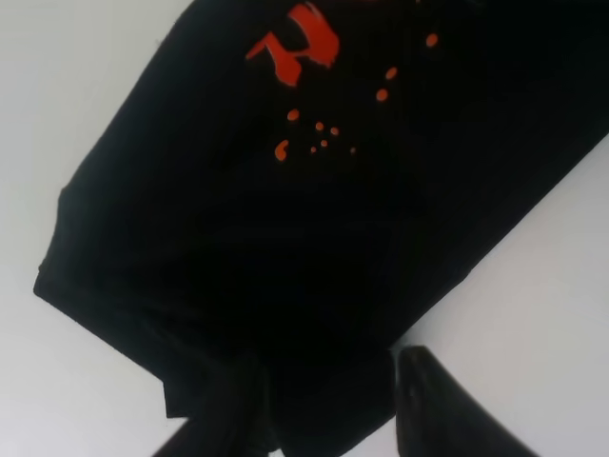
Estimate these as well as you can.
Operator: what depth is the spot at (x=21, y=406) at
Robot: It's about 0.253 m away.
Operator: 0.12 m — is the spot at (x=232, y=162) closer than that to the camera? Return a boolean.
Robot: False
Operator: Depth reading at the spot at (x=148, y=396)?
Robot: 0.256 m.
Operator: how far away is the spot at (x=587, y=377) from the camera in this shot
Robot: I'd estimate 0.263 m.
